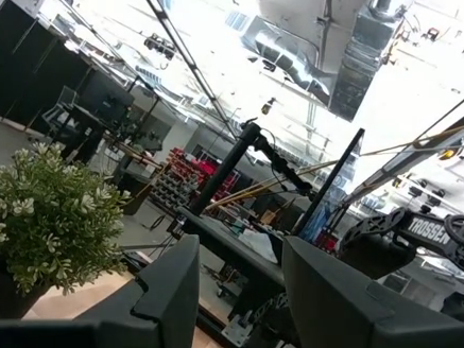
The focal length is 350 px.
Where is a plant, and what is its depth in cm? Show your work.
Position in the image: (36, 212)
Edge pixels: (8, 271), (79, 165)
Apparent size = √((79 − 8)² + (271 − 165)²) = 128 px
True size ≈ 13.7 cm
Depth = focal length × true size ÷ apparent size = 350 × 13.7 ÷ 128 = 37.5 cm
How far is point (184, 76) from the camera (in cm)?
471.6
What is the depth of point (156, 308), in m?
0.062
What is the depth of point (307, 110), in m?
4.467
